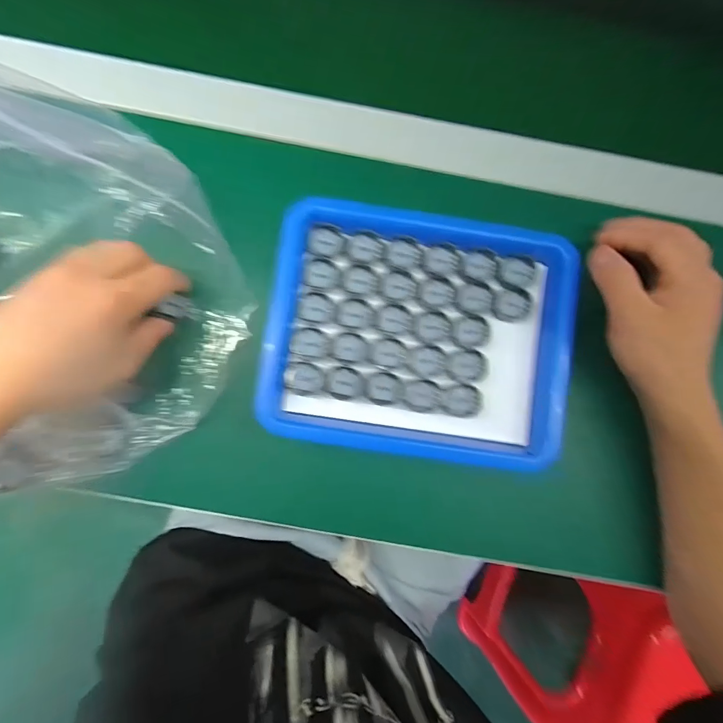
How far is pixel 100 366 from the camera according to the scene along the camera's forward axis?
234 millimetres

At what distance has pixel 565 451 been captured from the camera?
1.284 ft

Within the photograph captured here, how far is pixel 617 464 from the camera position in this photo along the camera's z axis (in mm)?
332

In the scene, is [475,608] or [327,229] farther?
[475,608]

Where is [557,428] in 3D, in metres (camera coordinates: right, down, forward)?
(0.140, 0.048, 0.292)

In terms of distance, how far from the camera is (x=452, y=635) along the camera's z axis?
39.79 inches

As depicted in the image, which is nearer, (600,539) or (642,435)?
(642,435)

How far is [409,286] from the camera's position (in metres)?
0.309

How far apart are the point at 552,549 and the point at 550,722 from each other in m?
0.477

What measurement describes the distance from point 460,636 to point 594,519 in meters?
0.817

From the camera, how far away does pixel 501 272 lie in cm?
31.7

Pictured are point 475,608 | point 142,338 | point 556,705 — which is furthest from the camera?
point 475,608

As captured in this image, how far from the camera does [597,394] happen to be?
0.326m

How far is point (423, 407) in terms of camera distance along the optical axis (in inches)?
11.99

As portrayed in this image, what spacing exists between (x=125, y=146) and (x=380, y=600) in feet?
1.478

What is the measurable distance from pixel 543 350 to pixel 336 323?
15.7 centimetres

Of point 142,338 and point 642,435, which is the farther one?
point 642,435

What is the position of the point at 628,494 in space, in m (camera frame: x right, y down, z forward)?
(0.218, 0.108, 0.333)

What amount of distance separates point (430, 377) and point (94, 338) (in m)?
0.217

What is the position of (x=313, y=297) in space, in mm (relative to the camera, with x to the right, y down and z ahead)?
(-36, -49, 308)

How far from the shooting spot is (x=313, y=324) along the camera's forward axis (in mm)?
306

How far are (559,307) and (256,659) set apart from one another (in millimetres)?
326

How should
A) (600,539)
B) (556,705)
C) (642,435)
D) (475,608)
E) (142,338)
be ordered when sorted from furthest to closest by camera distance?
(475,608) → (556,705) → (600,539) → (642,435) → (142,338)
